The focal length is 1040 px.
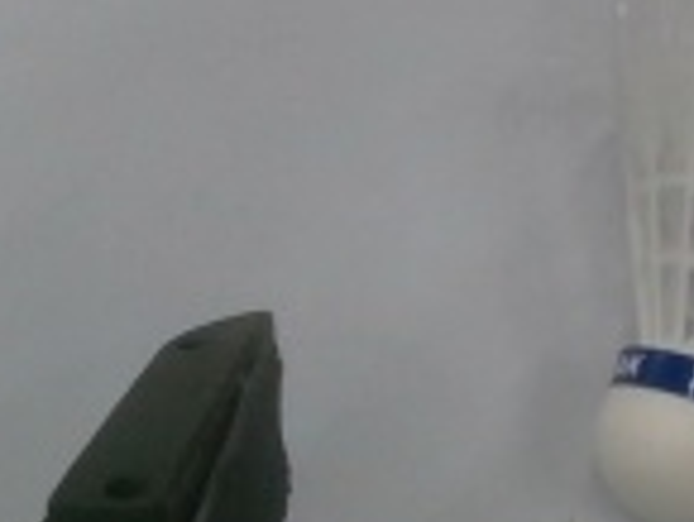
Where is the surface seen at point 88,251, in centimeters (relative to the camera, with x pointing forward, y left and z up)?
(18.8, 4.5, 0.1)

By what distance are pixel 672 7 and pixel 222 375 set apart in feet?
0.325

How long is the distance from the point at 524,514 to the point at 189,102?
101 mm

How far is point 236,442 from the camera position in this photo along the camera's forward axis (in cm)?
8.5

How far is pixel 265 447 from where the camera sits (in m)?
0.094

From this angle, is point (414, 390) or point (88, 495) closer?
point (88, 495)

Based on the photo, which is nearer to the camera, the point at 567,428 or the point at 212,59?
the point at 567,428

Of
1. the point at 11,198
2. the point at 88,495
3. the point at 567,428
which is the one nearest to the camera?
the point at 88,495

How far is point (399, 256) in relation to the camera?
0.607 ft

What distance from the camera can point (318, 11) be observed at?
8.46 inches

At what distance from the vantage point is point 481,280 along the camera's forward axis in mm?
182

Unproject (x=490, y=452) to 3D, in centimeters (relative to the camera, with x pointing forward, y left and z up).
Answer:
(16.5, -2.3, -3.1)

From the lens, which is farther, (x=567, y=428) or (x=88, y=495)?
(x=567, y=428)

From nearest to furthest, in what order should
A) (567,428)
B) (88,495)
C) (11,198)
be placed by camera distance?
(88,495), (567,428), (11,198)

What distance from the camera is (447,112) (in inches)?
7.90

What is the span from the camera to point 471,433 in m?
0.167

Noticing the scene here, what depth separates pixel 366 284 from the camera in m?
0.182

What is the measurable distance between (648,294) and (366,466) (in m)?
0.052

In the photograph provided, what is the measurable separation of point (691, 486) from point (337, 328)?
65 mm

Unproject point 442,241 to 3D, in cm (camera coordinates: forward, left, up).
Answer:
(18.6, -1.8, 0.3)

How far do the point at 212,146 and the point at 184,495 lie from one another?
0.436 feet

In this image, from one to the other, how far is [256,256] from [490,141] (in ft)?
0.162

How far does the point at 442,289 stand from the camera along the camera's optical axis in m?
0.181
